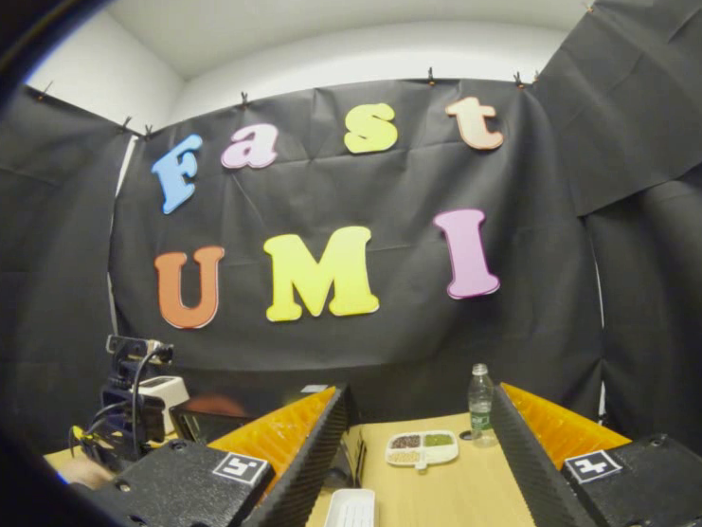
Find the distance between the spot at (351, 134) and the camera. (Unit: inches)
Depth: 40.4 in.
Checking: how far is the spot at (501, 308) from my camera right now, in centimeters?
It's about 83.5 cm away.
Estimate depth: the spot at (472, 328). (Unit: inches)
Depth: 33.1 in.
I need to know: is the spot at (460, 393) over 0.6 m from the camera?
yes
